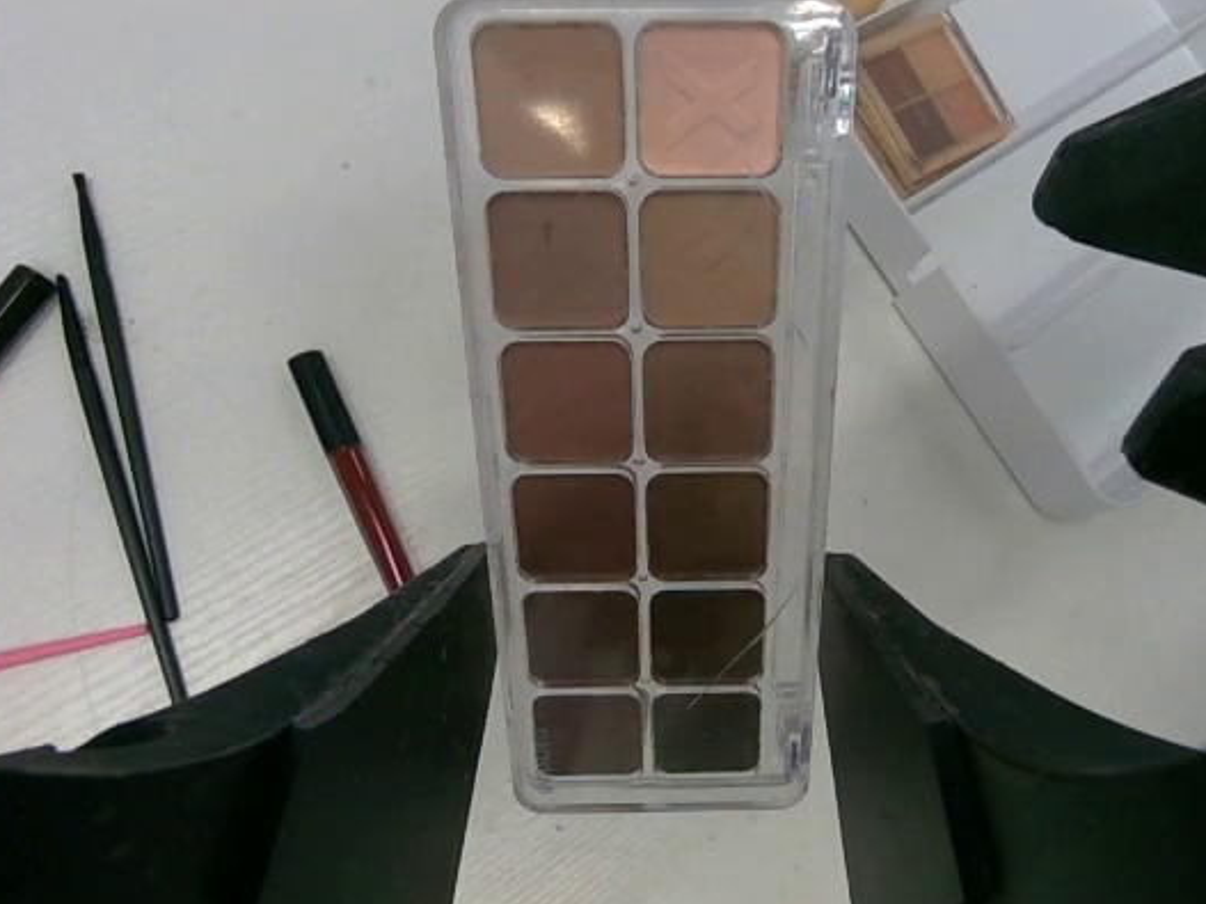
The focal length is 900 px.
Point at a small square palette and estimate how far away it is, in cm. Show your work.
Position in the image: (930, 99)
Opposite edges: (878, 33), (959, 168)
Apparent size = sqrt((959 - 878)^2 + (168 - 33)^2) = 157 px
Real size: about 7.3 cm
Depth = focal length * real size / apparent size = 900 * 7.3 / 157 = 41.8 cm
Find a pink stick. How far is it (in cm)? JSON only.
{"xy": [53, 646], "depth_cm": 29.1}
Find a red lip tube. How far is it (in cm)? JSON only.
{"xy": [358, 470], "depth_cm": 32.1}
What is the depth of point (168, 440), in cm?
31.3
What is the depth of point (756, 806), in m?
0.15
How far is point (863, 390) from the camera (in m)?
0.40
